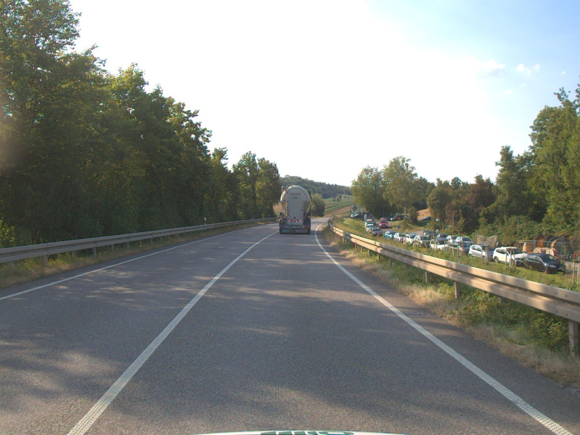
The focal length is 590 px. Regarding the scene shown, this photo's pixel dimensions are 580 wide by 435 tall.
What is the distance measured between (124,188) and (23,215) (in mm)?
11269

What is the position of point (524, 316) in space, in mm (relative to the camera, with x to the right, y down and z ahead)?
(3115, 1252, 7874)

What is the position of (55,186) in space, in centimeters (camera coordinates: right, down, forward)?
(-988, -124, 2442)

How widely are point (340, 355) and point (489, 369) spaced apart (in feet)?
5.17

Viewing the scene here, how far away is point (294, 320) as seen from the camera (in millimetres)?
8748

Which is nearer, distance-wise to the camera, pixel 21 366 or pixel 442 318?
pixel 21 366

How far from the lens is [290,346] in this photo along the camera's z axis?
7.00 metres

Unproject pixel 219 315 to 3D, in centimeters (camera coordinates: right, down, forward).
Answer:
(-111, 146, 916)

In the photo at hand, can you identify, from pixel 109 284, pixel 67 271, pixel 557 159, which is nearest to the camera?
pixel 109 284

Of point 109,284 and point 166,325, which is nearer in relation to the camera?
point 166,325

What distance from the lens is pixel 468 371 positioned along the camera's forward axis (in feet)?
20.0

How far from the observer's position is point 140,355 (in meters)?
6.54

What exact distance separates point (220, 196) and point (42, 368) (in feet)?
191

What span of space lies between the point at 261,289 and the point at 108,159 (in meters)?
17.0

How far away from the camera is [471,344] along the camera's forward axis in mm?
7424

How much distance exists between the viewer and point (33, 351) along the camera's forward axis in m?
6.51

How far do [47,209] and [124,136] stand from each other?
685 cm

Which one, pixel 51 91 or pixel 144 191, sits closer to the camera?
pixel 51 91

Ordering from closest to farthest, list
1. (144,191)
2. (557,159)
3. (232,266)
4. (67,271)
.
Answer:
(67,271) < (232,266) < (144,191) < (557,159)

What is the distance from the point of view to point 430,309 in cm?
1019

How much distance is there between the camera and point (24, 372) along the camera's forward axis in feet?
18.8

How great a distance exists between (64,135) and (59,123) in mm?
1247

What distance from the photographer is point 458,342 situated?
7.42 m
